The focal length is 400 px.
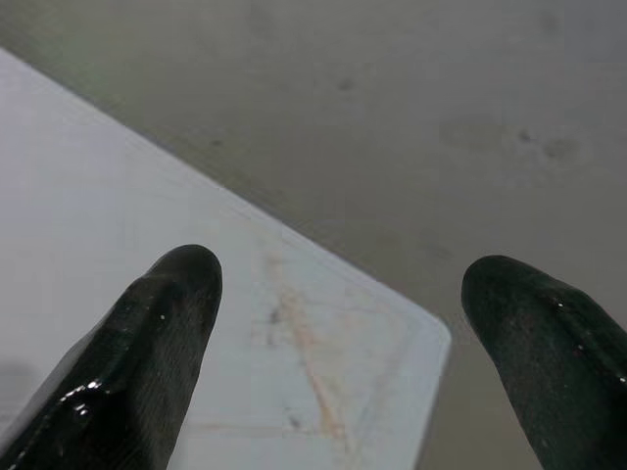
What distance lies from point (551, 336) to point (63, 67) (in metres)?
1.113

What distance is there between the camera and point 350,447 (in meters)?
0.198

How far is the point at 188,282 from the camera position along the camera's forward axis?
0.263 ft

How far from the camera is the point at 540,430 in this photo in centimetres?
7.6

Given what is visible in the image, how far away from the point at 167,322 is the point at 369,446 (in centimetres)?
17.1

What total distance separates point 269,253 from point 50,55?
36.49 inches

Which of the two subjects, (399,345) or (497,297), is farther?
(399,345)

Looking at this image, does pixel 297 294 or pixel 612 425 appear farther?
pixel 297 294

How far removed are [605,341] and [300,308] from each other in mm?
220

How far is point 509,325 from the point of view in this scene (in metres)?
0.084

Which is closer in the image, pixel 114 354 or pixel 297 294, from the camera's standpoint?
pixel 114 354

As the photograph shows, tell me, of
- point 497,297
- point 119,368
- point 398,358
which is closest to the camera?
point 119,368

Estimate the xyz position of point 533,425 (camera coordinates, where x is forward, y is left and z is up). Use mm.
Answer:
(78, -41, -37)

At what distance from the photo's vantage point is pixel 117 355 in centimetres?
6.1

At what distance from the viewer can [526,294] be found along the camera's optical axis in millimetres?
79

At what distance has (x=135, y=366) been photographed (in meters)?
0.062

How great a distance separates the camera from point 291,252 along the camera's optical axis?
1.067 feet

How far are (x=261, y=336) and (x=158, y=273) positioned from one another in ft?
0.557

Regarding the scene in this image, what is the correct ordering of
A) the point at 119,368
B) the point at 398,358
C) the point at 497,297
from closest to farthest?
1. the point at 119,368
2. the point at 497,297
3. the point at 398,358

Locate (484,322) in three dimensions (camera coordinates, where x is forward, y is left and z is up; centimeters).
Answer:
(9.4, -3.9, -2.1)

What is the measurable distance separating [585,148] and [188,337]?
0.520 metres

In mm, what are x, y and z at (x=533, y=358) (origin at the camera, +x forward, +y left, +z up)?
(77, -41, -24)

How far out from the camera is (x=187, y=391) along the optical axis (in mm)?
82
